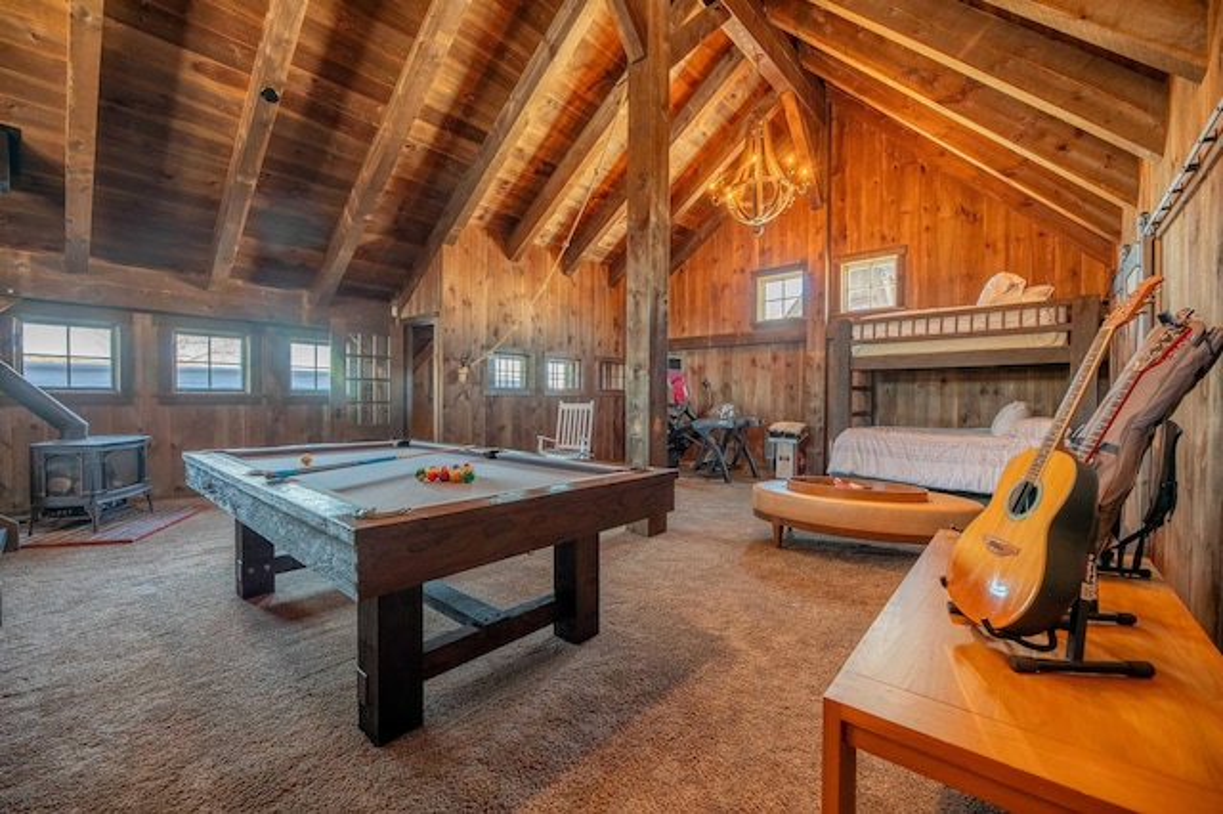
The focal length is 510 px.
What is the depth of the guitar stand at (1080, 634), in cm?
110.2
